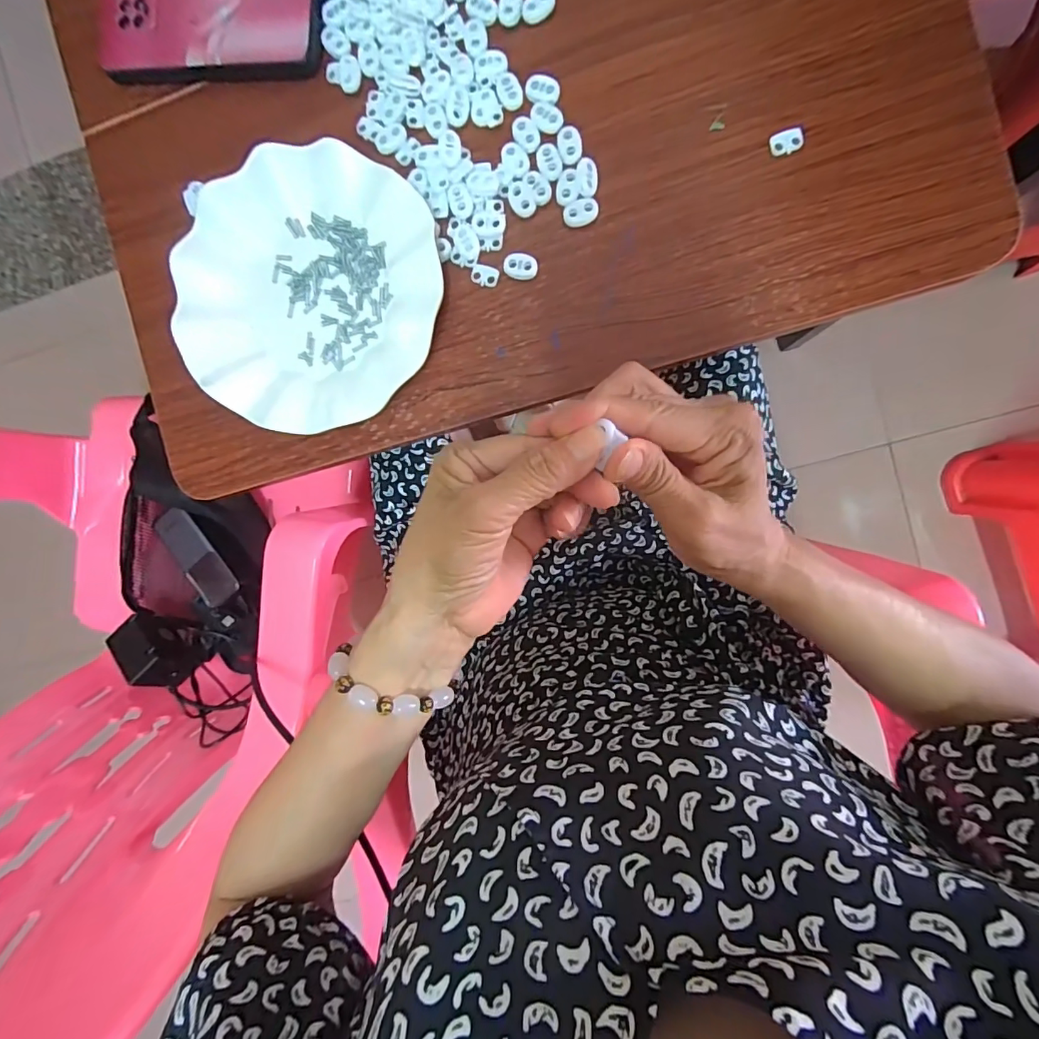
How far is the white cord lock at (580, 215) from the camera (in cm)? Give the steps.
Edges: (562, 212), (598, 212)
Actual size ~ 2.4 cm
Size in pixels = 598 - 562 = 36 px
Focal length ~ 490 px
Distance from the camera = focal length * actual size / size in pixels = 490 * 2.4 / 36 = 32.7 cm
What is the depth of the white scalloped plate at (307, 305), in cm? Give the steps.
Edges: (307, 144), (305, 435)
Actual size ~ 20.1 cm
Size in pixels = sqrt((307 - 305)**2 + (435 - 144)**2) = 291 px
Distance from the camera = focal length * actual size / size in pixels = 490 * 20.1 / 291 = 33.8 cm
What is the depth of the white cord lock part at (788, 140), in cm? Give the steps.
Edges: (768, 148), (805, 137)
Actual size ~ 2.4 cm
Size in pixels = sqrt((805 - 768)**2 + (148 - 137)**2) = 39 px
Distance from the camera = focal length * actual size / size in pixels = 490 * 2.4 / 39 = 30.2 cm
